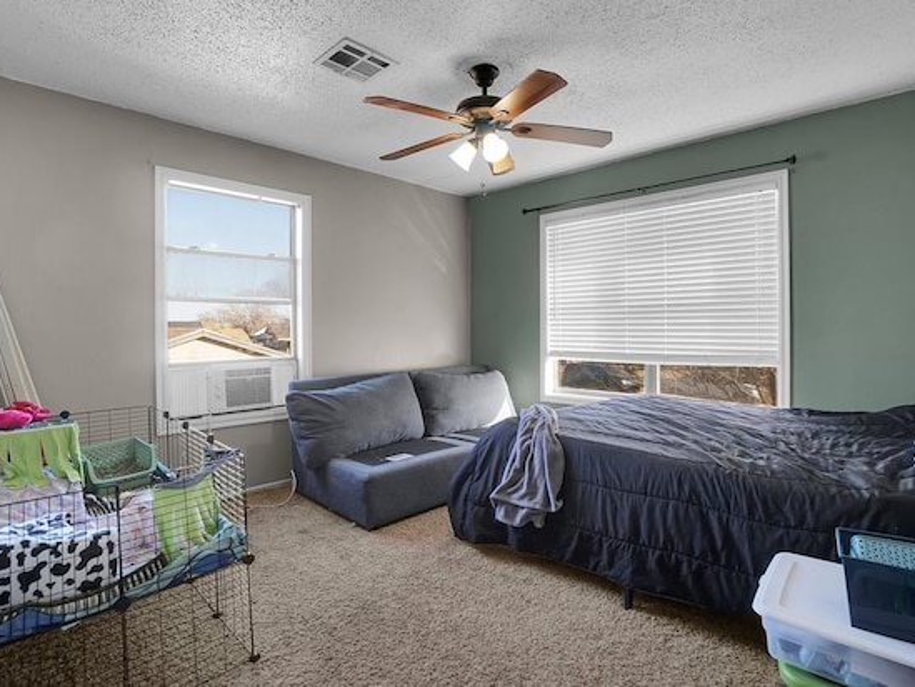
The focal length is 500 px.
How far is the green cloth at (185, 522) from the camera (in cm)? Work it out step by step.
Edge pixels: (211, 471), (169, 562)
True size ≈ 34.9 cm
Size in the image = √((211 - 169)² + (562 - 471)²) = 100 px
Distance from the camera = focal length · true size / size in the image = 500 · 34.9 / 100 = 174.5 cm
